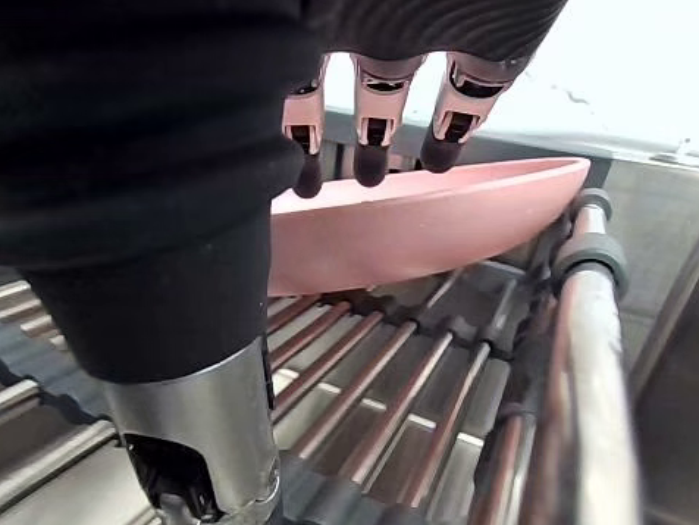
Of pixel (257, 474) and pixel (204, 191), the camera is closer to pixel (204, 191).
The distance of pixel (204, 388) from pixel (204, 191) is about 1.2 in.
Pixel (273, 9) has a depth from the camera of 2.0 in.
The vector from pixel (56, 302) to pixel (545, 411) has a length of 4.4 in.
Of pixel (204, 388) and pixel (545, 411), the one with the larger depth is pixel (545, 411).
